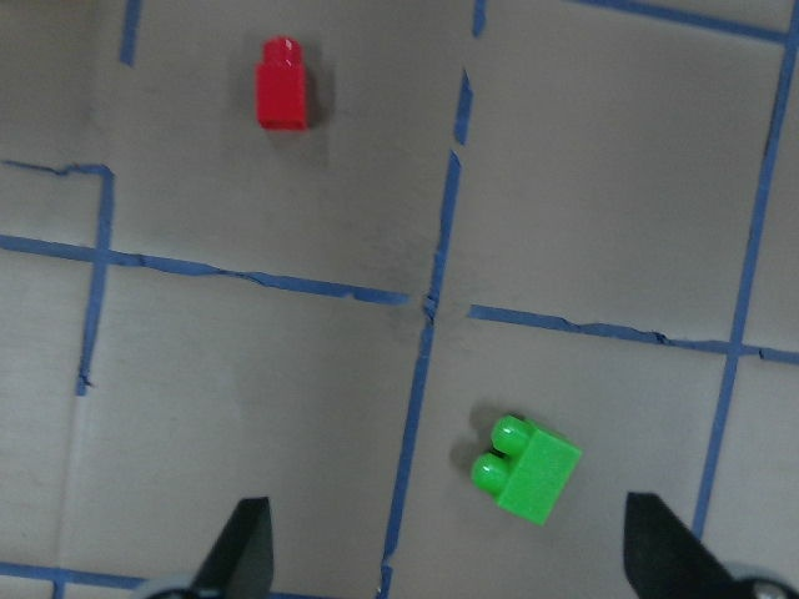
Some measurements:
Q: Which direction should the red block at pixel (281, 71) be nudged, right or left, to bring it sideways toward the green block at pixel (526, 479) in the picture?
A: Right
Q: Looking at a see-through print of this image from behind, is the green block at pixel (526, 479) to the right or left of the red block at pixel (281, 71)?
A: Left
